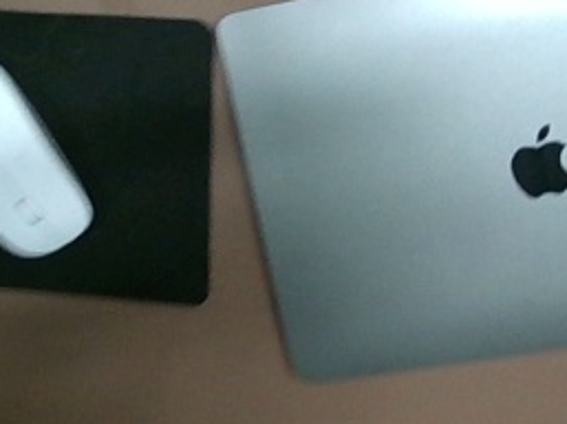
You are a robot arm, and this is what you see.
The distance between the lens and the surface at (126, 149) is 47.3 cm.
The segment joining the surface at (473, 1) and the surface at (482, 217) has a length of 11.3 cm.
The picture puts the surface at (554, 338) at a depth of 46.2 cm.
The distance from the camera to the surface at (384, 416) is 49.4 cm.
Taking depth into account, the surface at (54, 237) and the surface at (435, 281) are 21.0 cm apart.
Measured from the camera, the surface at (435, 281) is 46.2 cm away.
